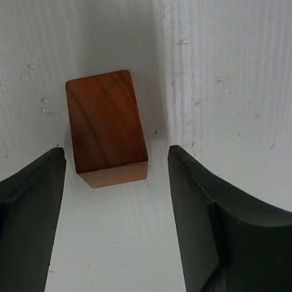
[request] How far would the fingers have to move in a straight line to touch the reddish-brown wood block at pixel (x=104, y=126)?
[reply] It measures 2.0 cm.
